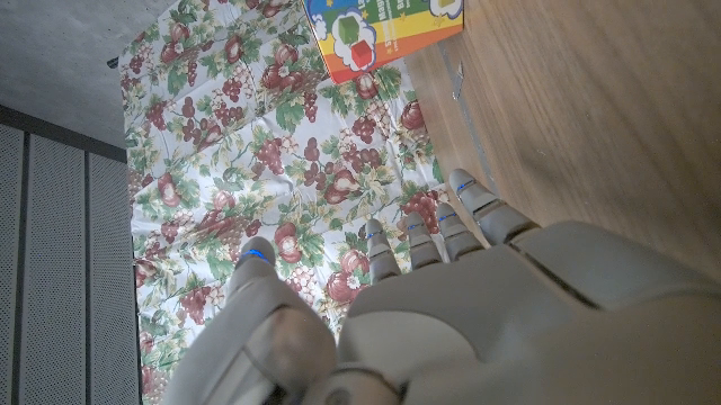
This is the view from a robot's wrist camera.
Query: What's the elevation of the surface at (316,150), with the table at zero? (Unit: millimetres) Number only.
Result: 264
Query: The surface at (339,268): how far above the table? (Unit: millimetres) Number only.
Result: 262
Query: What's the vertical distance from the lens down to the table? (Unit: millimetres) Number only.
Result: 91
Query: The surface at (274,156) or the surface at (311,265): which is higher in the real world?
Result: surface at (274,156)
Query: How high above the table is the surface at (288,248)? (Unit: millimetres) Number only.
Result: 363
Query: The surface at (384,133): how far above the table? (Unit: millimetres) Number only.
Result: 93
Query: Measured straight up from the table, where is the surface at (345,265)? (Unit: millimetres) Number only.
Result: 247
